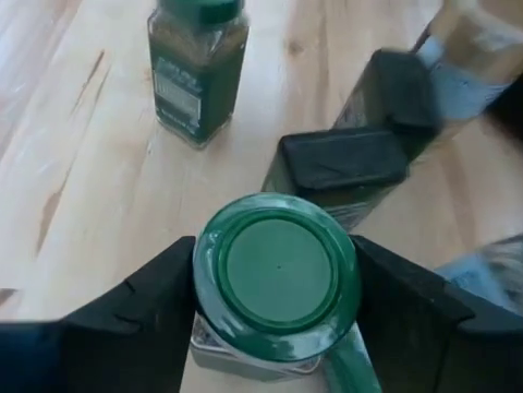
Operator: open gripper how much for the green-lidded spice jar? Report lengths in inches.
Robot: 1.7 in
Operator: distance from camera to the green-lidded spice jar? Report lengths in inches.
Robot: 3.4 in
